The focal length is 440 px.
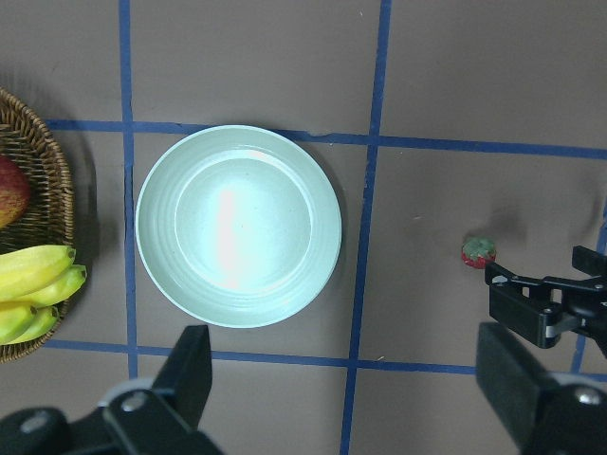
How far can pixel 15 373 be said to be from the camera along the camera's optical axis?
1.601 feet

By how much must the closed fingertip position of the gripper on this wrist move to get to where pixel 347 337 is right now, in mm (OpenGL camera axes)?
(28, -81, -312)

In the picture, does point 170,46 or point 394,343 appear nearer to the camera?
point 170,46

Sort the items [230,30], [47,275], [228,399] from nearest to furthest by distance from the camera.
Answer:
[47,275], [230,30], [228,399]

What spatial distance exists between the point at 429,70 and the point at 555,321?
0.801 ft

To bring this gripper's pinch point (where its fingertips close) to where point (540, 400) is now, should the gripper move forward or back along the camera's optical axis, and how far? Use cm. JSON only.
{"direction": "back", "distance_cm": 5.3}

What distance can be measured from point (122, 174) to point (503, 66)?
0.379m

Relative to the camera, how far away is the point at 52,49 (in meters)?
0.416

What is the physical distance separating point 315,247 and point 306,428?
0.214 m

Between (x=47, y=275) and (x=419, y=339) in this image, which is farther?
(x=419, y=339)

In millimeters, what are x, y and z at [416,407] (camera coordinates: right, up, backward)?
(117, -200, -487)

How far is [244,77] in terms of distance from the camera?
0.418 metres

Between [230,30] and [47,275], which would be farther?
[230,30]

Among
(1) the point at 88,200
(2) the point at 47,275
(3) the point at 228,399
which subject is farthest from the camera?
(3) the point at 228,399

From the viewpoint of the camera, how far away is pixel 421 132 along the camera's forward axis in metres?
0.425

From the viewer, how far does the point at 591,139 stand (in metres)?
0.424

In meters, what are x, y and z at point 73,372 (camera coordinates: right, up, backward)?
(-0.261, -0.161, -0.486)

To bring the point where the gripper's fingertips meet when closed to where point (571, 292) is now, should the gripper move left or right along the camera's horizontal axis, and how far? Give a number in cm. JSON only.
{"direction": "right", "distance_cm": 17.7}

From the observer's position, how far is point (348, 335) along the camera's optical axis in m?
0.471

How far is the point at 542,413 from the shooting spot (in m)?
0.104

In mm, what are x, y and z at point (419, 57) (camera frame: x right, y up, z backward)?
(101, 156, -411)

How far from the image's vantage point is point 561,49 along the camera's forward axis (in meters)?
0.408

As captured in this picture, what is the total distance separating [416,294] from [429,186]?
11.3 cm

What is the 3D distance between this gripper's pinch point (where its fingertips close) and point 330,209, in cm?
27.2

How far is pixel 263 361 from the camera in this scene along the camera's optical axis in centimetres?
47.9

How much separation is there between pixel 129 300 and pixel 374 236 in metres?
0.265

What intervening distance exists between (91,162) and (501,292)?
394 mm
